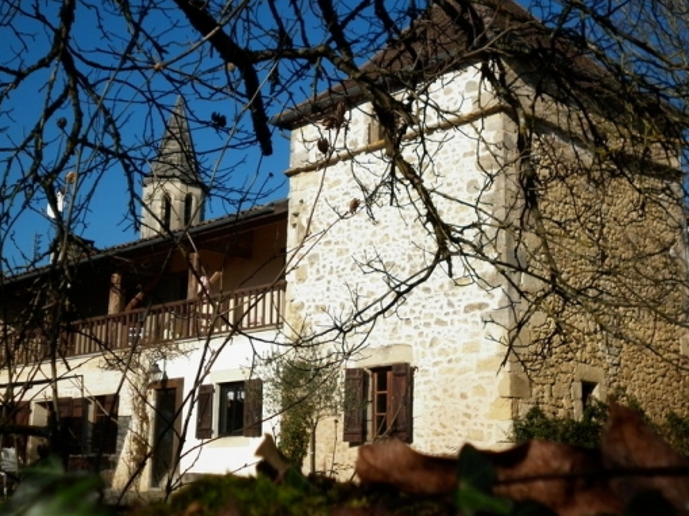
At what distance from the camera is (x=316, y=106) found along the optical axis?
3972mm

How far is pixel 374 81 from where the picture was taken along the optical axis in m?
3.52

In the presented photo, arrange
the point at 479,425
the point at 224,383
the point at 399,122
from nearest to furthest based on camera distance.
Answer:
the point at 399,122 → the point at 479,425 → the point at 224,383

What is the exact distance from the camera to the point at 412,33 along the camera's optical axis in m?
4.04

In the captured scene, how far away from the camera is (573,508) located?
2.81 feet

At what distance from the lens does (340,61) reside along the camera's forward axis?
3.53 m

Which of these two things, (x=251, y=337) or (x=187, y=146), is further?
(x=187, y=146)

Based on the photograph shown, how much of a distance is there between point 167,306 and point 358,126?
5883 millimetres

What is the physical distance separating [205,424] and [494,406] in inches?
275

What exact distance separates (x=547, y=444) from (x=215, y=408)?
1740 centimetres

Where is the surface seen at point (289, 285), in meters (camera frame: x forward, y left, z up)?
(16.83, 1.03, -0.50)

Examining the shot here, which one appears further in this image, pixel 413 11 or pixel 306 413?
pixel 306 413

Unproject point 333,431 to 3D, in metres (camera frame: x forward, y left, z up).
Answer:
(15.42, 0.18, -2.90)

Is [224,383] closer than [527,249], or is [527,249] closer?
[527,249]

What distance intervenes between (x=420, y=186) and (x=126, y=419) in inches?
656

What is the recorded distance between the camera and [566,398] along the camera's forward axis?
14.3 metres

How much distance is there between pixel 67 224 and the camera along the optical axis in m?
2.64

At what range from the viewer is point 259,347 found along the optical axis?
17.1 m

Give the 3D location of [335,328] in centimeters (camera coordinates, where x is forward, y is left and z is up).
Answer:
(324, 3, -25)

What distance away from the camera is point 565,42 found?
3857mm

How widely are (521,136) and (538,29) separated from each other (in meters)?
0.48

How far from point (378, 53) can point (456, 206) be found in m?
10.1

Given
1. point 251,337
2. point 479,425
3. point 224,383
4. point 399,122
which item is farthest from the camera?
point 224,383
